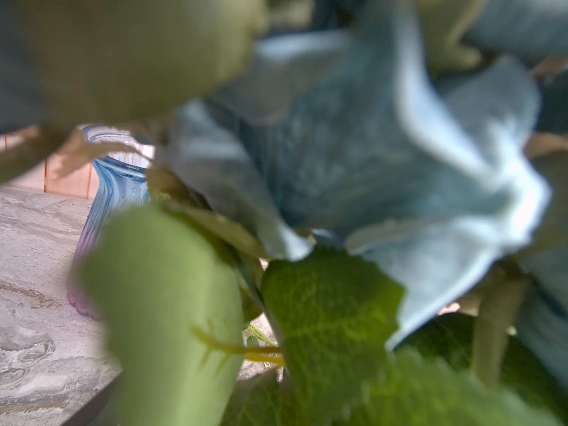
What distance is point (29, 357) from the camera at? Give it in cm. Answer in JSON.
Answer:
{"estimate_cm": 25.2}
From this vantage point, how far off is point (65, 344)? Give it in cm. Answer in JSON.
Answer:
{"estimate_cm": 27.4}
Depth of point (78, 346) from the viewer? Give it in cm. Answer in JSON.
Answer:
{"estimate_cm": 27.9}
So how far is point (65, 344) from point (58, 212)? Give it in cm. Answer in JSON.
Answer:
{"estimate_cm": 24.9}
Guess how far point (50, 228) is from the lens. Give it in cm. Answer in JSON.
Answer:
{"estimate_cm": 38.5}
Point (58, 212) is how far from the camera? Give it in cm. Answer in JSON.
Answer:
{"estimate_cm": 41.8}
